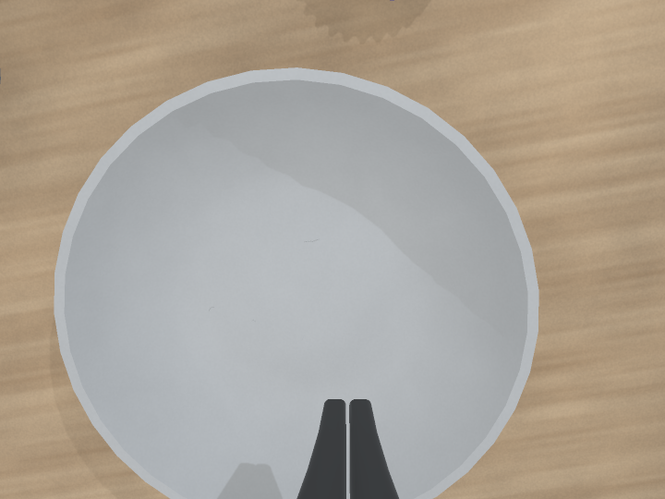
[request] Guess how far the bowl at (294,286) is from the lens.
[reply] Approximately 16.8cm.
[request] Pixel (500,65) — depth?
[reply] Approximately 15.7cm.
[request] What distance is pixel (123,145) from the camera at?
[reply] Approximately 13.4cm.
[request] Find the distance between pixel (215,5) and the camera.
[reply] Approximately 15.6cm.
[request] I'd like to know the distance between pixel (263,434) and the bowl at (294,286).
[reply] Approximately 5.2cm.
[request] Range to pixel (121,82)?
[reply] Approximately 16.2cm.
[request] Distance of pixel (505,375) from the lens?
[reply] Approximately 14.5cm.
